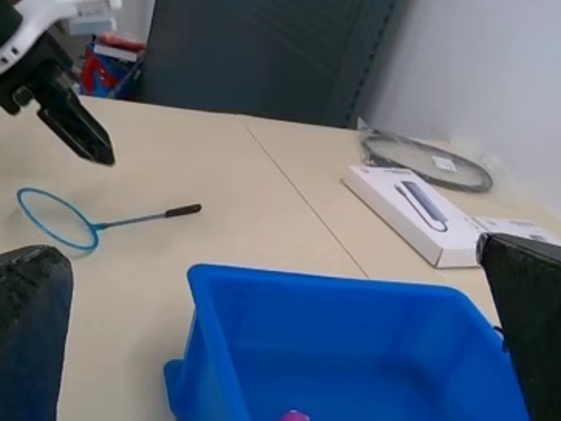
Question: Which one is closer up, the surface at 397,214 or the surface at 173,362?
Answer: the surface at 173,362

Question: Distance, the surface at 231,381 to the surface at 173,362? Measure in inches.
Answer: 4.3 in

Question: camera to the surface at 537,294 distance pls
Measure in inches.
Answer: 3.3 in

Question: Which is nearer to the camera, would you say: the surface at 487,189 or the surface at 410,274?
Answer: the surface at 410,274

